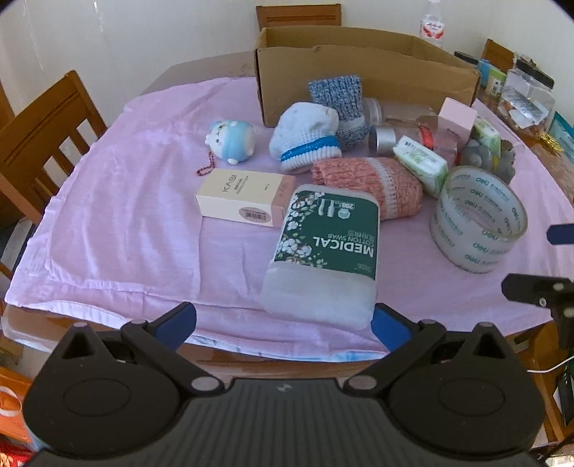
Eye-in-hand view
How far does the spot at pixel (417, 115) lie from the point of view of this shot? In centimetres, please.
Around 25.0 cm.
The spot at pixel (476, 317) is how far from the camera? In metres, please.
Around 0.150 m.
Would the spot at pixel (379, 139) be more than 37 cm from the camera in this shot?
No.
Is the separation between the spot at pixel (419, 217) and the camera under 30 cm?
Yes.
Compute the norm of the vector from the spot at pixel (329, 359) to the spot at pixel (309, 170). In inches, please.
Around 6.9 in.
